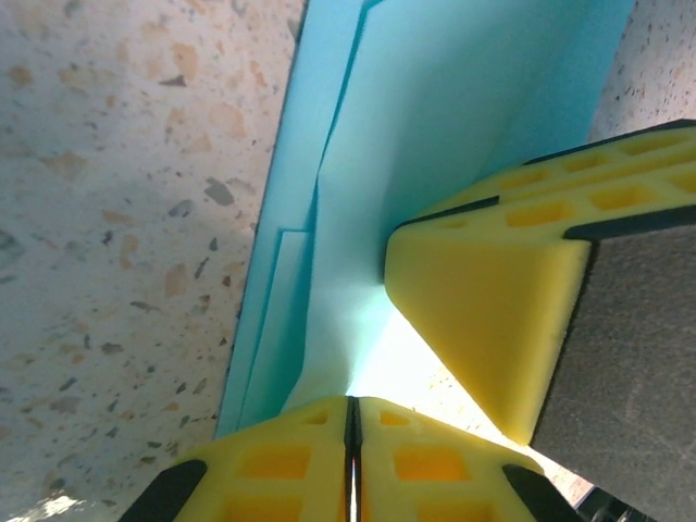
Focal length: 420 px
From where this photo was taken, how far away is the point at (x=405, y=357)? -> 107 mm.
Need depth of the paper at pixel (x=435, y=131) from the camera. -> 85 mm.
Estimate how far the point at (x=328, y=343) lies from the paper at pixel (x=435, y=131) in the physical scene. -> 48 mm.
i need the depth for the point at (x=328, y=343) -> 88 mm.
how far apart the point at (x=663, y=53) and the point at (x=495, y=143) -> 84 mm.
